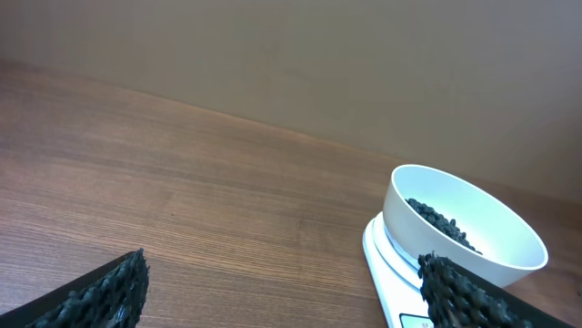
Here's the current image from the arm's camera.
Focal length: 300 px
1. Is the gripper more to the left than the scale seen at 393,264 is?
yes
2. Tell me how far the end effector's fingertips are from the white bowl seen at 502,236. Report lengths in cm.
That's about 36.6 cm.
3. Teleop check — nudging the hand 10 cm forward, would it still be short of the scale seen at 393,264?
yes
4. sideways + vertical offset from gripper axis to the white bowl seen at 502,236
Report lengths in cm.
You'd move 25.4 cm to the right and 16.0 cm down.
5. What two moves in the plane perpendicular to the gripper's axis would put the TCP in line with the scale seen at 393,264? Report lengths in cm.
The alignment correction needed for the scale seen at 393,264 in the gripper's frame is 11.0 cm to the right and 16.4 cm down.
